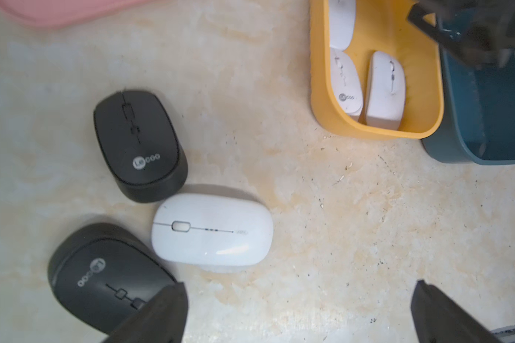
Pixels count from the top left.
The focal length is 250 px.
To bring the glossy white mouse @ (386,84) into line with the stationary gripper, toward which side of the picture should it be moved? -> left
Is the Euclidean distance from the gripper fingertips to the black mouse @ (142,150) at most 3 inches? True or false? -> false
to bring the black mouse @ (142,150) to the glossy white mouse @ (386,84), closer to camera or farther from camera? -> farther
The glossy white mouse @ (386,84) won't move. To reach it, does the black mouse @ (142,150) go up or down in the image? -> up
